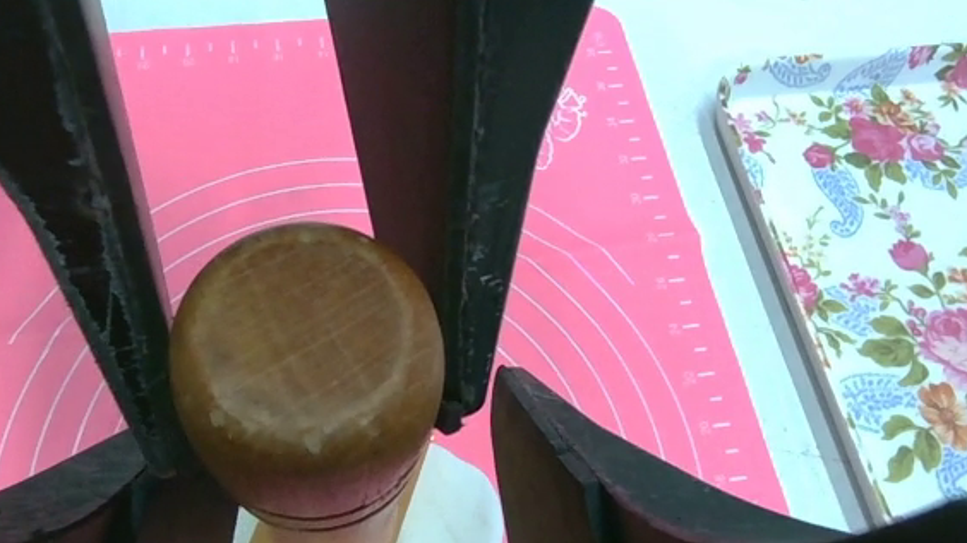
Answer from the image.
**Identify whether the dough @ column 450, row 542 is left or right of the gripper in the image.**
Pretty sure it's right.

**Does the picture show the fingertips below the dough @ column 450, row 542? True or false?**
False.

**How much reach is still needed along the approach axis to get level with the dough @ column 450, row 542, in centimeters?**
About 1 centimeter.

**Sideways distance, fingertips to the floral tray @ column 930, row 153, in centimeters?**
About 24 centimeters right.

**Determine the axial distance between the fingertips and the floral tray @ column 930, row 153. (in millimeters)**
Looks like 171 millimeters.

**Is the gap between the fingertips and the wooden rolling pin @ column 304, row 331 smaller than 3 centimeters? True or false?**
False.

